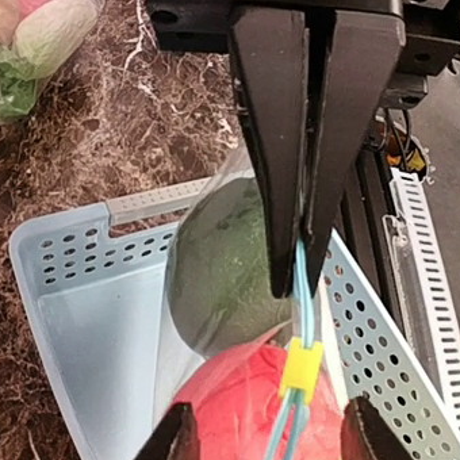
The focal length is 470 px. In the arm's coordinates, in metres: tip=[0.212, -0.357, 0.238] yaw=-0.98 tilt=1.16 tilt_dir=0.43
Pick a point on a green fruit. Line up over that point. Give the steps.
Green fruit: at (225, 307)
Going straight down, the gripper lands at: (219, 443)
Offset right in the image ~ 0.004 m
Offset up in the image ~ 0.055 m
Image right, in the arm's axes = (cos(yaw), sin(yaw)) = (cos(-0.98), sin(-0.98)) = (0.557, -0.830)
Image up, in the arm's axes = (-sin(yaw), cos(yaw)) = (0.830, 0.557)
Move = offset right * image right + offset up * image up = 0.004 * (0.557, -0.830) + 0.055 * (0.830, 0.557) = (0.048, 0.027) m
New position = tip + move = (0.212, -0.357) + (0.048, 0.027) = (0.260, -0.330) m
Length of the move = sqrt(0.048**2 + 0.027**2) = 0.055 m
Lined up to begin with (within 0.02 m)? 0.055 >= 0.02, so no
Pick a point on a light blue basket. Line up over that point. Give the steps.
Light blue basket: at (89, 283)
Going straight down, the gripper lands at: (219, 443)
Offset right in the image ~ -0.056 m
Offset up in the image ~ 0.128 m
Image right, in the arm's axes = (cos(yaw), sin(yaw)) = (cos(-0.98), sin(-0.98)) = (0.557, -0.830)
Image up, in the arm's axes = (-sin(yaw), cos(yaw)) = (0.830, 0.557)
Move = offset right * image right + offset up * image up = -0.056 * (0.557, -0.830) + 0.128 * (0.830, 0.557) = (0.075, 0.118) m
New position = tip + move = (0.212, -0.357) + (0.075, 0.118) = (0.287, -0.239) m
Length of the move = sqrt(0.075**2 + 0.118**2) = 0.140 m
Lined up to begin with (within 0.02 m)? 0.140 >= 0.02, so no
